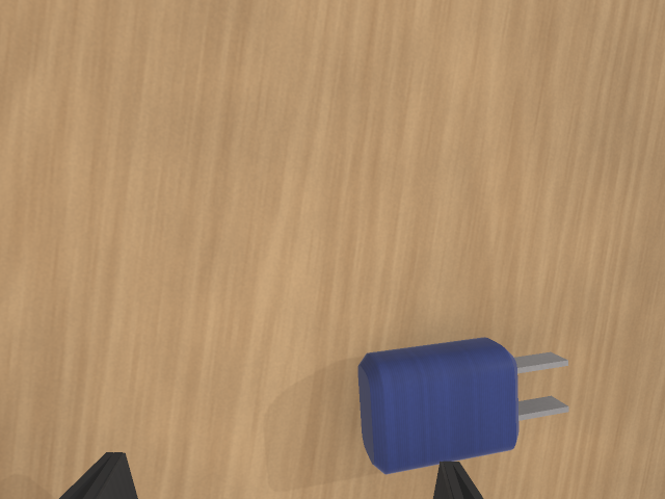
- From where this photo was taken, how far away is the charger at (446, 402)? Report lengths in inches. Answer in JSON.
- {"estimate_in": 3.6}
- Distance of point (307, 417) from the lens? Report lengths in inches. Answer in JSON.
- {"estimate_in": 4.0}
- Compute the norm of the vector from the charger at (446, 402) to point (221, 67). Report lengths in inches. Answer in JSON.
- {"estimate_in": 3.7}
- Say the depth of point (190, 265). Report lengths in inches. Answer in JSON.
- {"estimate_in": 3.7}
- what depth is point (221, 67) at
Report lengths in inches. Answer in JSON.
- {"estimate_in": 3.6}
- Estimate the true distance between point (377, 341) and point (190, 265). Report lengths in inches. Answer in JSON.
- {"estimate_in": 2.0}
